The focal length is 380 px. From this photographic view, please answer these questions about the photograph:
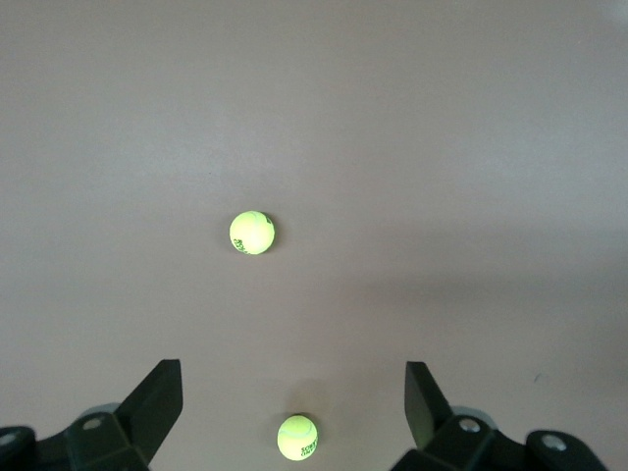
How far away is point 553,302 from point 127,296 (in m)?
0.72

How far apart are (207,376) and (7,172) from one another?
473mm

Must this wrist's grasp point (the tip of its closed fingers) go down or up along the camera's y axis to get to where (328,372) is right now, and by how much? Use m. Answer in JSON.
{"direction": "down", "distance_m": 0.166}

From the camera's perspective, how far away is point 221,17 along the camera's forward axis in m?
0.58

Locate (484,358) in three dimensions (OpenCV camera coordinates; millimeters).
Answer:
(285, 203, 645)

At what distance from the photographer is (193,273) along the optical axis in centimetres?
63.4

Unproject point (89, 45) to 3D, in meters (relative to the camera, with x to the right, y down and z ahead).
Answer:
(-0.357, -0.305, 0.592)

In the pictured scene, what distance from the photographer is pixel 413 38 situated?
0.58m

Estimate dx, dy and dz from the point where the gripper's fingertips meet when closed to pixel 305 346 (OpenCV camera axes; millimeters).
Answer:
(-9, 120, 483)

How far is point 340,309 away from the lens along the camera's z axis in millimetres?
638

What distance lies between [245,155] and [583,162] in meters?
0.54

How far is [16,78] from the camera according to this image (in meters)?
0.60

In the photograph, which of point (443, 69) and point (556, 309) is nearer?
point (443, 69)

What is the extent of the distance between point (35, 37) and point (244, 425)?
2.364ft

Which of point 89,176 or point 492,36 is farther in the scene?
point 89,176

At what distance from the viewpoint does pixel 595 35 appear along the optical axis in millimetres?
578

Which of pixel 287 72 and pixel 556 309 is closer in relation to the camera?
pixel 287 72

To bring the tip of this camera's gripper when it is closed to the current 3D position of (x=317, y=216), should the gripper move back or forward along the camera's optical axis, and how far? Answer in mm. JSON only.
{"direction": "forward", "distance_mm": 455}

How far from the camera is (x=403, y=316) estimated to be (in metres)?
0.64

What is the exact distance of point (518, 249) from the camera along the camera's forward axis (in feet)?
2.04

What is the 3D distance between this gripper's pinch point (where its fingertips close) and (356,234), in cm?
46.9

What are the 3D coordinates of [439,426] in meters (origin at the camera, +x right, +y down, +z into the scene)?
(0.038, 0.059, 0.119)

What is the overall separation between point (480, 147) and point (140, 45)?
0.56 m

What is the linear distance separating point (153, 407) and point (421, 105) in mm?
581

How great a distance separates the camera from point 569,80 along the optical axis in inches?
23.10
